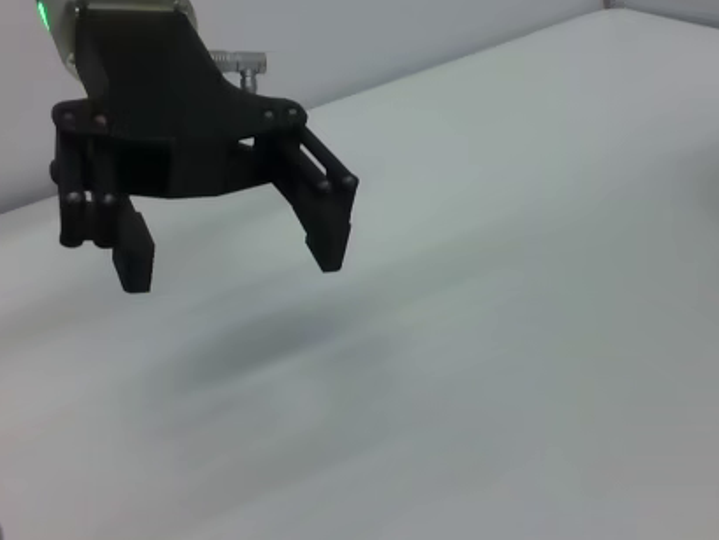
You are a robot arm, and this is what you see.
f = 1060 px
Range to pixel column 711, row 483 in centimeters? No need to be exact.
37 centimetres.
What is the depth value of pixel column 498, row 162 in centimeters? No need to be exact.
69 centimetres.
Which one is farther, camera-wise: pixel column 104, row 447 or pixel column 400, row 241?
Pixel column 400, row 241.
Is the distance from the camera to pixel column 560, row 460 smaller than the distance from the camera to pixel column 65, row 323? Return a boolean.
True
